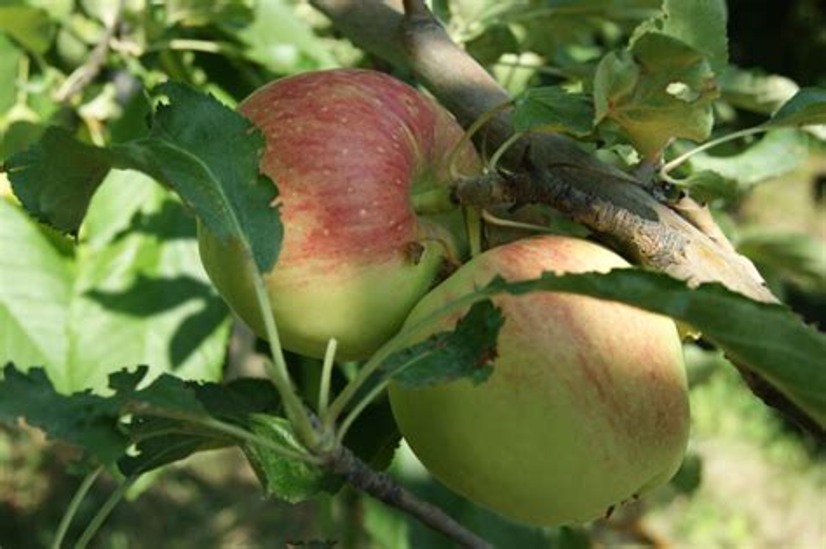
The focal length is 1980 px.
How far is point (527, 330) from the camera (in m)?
0.51
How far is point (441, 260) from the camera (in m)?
0.55
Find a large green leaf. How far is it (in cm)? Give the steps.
Pixel: (656, 91)
Edges: (595, 75), (710, 105)
Size in pixels = sqrt((710 - 595)^2 + (105 - 75)^2) = 119 px
Actual size: about 3.1 cm
Depth = focal length * actual size / size in pixels = 1980 * 3.1 / 119 = 51.6 cm
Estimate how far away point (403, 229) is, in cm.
54.1
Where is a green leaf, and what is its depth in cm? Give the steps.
Pixel: (187, 433)
Edges: (119, 460), (270, 386)
Size in pixels = sqrt((270 - 119)^2 + (460 - 386)^2) = 168 px
Actual size: about 4.6 cm
Depth = focal length * actual size / size in pixels = 1980 * 4.6 / 168 = 54.2 cm
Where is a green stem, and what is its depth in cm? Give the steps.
Pixel: (281, 365)
Edges: (246, 248), (309, 447)
Size in pixels = sqrt((309 - 246)^2 + (447 - 248)^2) = 209 px
Actual size: about 5.1 cm
Depth = focal length * actual size / size in pixels = 1980 * 5.1 / 209 = 48.3 cm
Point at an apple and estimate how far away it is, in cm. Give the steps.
Pixel: (553, 394)
Edges: (473, 499), (626, 265)
Size in pixels = sqrt((626 - 473)^2 + (499 - 265)^2) = 280 px
Actual size: about 7.2 cm
Depth = focal length * actual size / size in pixels = 1980 * 7.2 / 280 = 50.9 cm
